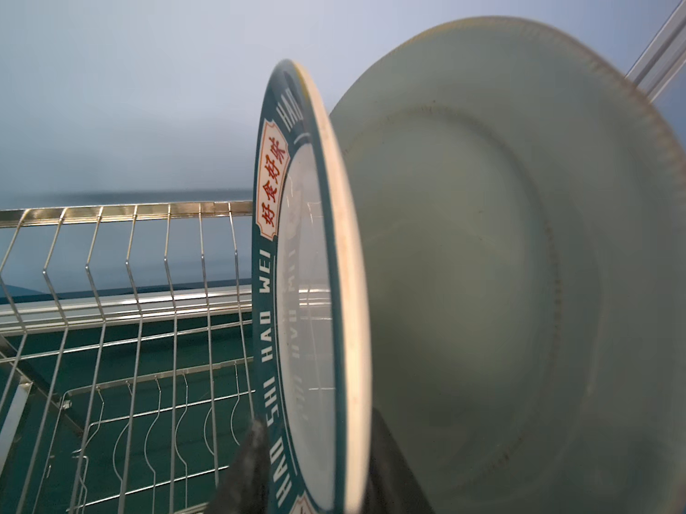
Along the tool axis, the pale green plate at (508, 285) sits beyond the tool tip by 0.02 meters.
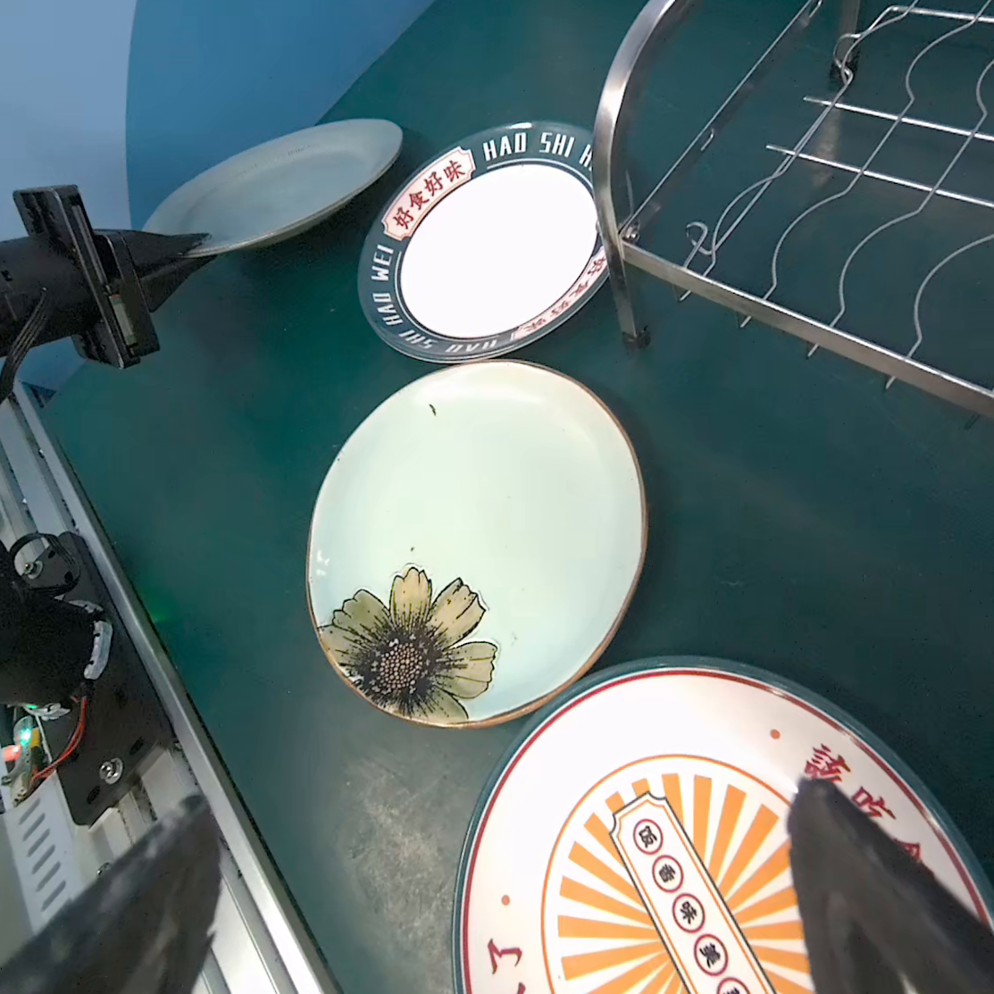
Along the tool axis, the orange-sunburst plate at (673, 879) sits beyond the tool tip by 0.10 meters.
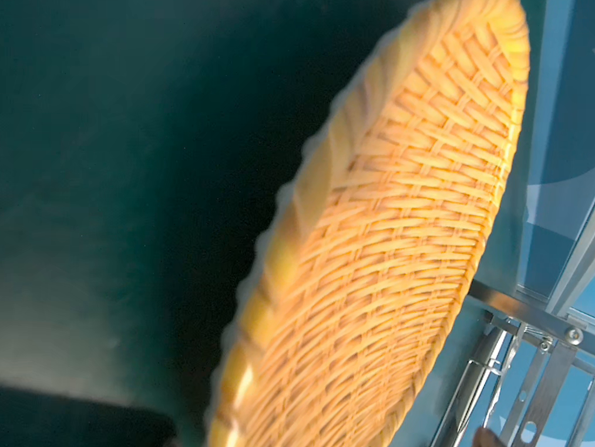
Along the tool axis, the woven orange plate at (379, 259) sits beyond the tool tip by 0.05 meters.
